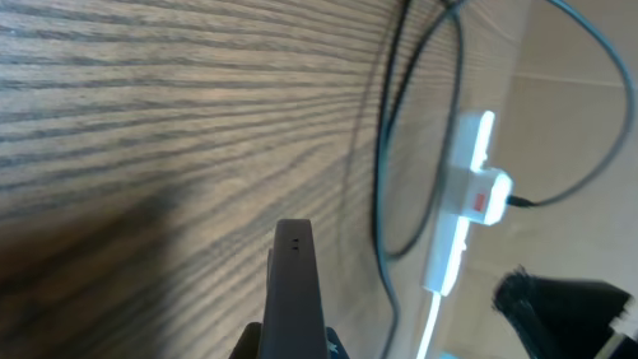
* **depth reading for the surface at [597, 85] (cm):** 69.2
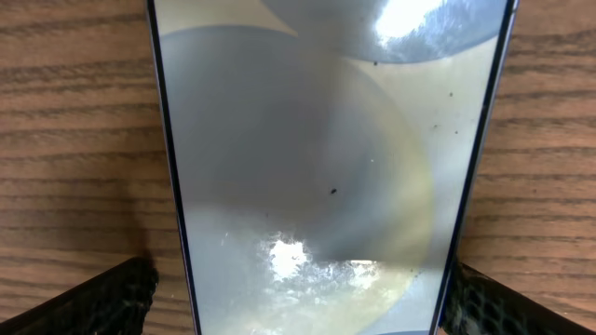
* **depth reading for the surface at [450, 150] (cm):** 7.7
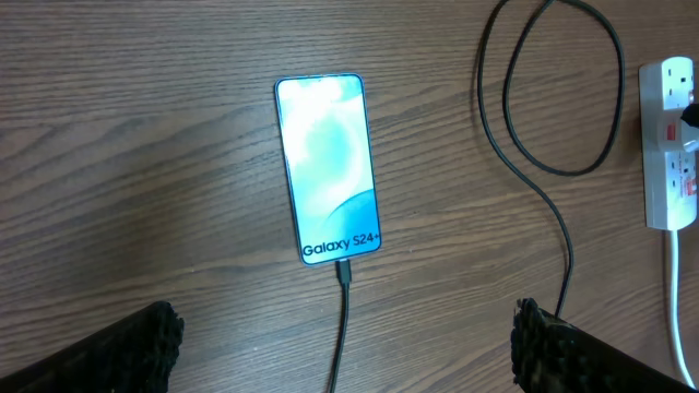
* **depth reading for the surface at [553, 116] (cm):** 38.9
